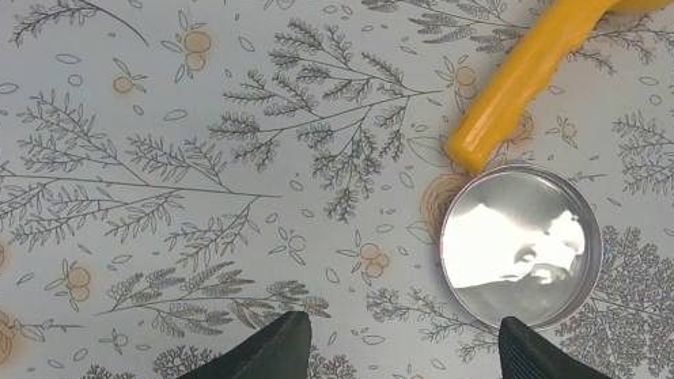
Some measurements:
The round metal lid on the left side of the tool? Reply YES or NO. NO.
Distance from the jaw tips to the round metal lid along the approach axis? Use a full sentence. Projected onto the approach axis, the distance from the fingertips to the round metal lid comes to 11.1 cm.
